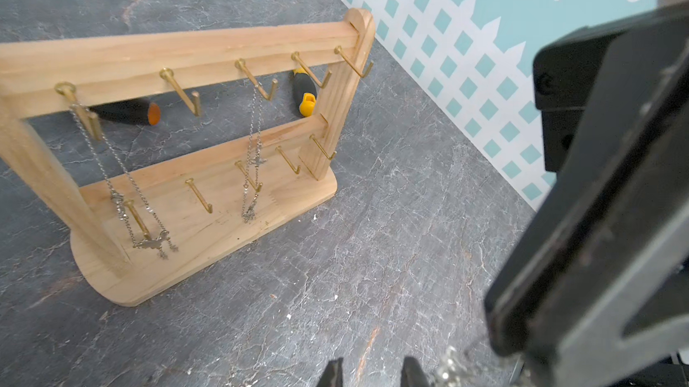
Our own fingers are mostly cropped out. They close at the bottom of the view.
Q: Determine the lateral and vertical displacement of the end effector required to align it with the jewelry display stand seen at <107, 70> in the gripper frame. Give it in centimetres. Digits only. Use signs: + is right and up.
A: -12.0, 8.9
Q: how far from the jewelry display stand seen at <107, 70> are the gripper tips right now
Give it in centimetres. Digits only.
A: 16.9
